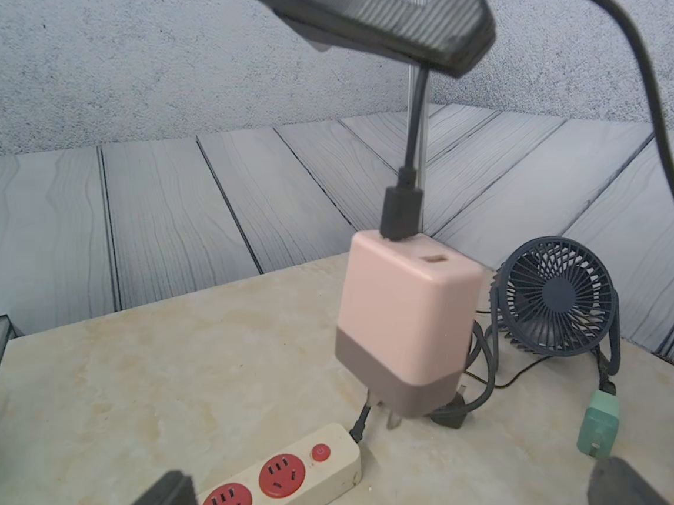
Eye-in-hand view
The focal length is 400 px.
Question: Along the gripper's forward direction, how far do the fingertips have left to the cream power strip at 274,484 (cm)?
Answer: 13.5 cm.

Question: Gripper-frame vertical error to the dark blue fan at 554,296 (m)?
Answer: Down: 0.148 m.

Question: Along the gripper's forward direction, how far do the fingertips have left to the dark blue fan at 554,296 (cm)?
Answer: 30.8 cm.

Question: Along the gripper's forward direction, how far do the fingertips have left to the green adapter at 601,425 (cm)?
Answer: 18.2 cm.

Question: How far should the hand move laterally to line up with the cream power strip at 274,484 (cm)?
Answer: Left: 7.8 cm.

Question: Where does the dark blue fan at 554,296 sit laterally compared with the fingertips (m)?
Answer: Right: 0.196 m.

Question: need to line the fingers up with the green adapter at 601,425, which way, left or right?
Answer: Right.

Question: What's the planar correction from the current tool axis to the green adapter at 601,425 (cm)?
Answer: Right: 19.4 cm and down: 18.9 cm.

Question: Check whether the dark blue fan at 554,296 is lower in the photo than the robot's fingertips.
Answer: No.

